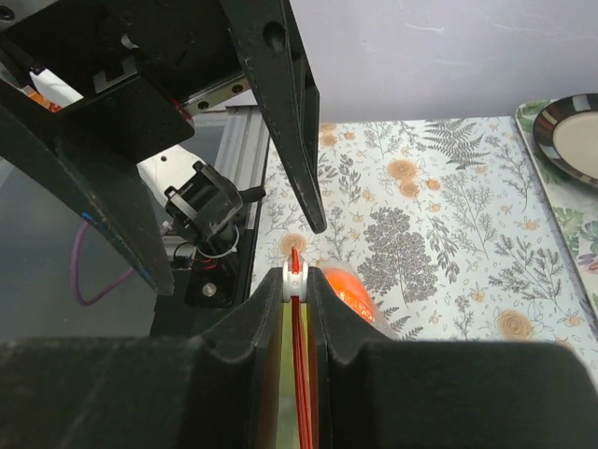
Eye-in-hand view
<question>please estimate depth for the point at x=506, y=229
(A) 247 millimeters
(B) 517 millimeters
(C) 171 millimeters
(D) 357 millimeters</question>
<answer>B</answer>
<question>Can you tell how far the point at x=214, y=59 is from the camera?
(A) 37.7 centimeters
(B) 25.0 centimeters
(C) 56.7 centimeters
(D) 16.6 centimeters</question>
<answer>D</answer>
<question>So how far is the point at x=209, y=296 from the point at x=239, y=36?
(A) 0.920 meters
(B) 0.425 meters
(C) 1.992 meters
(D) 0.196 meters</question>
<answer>B</answer>
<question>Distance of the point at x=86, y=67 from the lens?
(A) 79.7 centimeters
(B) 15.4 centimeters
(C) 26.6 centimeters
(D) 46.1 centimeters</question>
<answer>B</answer>
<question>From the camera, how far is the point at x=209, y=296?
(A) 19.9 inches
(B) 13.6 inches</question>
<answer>A</answer>
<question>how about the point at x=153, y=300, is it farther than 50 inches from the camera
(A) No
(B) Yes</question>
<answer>A</answer>
